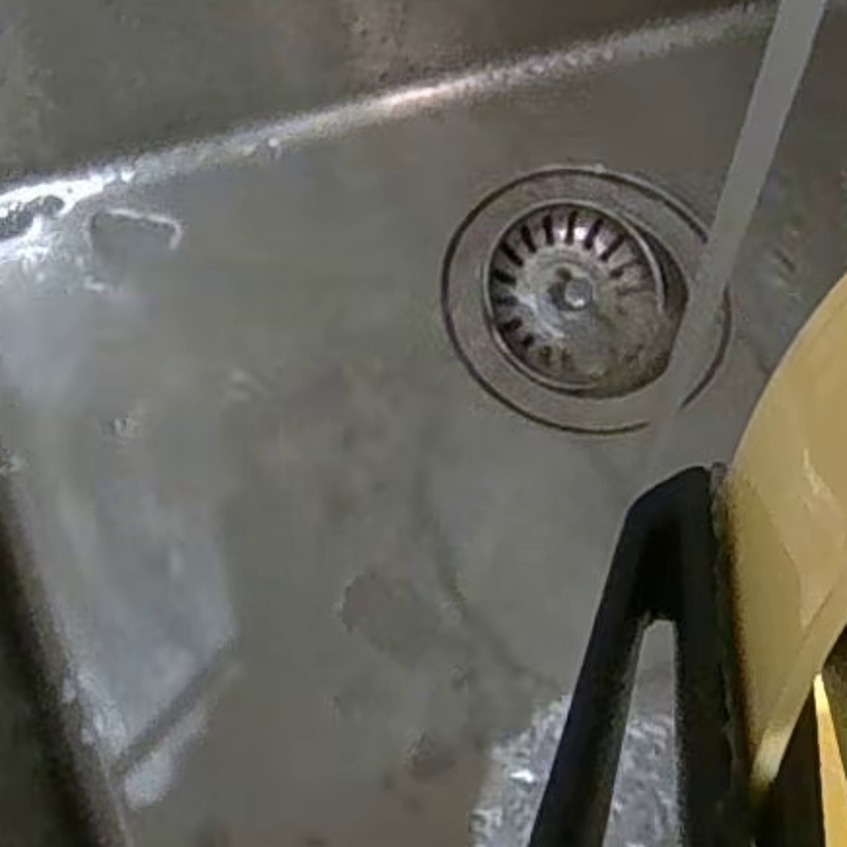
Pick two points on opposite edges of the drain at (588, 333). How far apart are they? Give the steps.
Physical size: about 11.4 cm
Endpoints: (544, 172), (616, 432)
Size in pixels = sqrt((616 - 544)^2 + (432 - 172)^2) = 270 px
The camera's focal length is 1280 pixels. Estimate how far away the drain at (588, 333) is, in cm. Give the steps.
Distance from the camera = focal length * physical size / size in pixels = 1280 * 11.4 / 270 = 54.0 cm
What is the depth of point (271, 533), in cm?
46.8
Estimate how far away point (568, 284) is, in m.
0.514
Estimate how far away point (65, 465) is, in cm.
46.1
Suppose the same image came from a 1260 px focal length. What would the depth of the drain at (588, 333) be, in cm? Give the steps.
Distance from the camera = focal length * physical size / size in pixels = 1260 * 11.4 / 270 = 53.2 cm
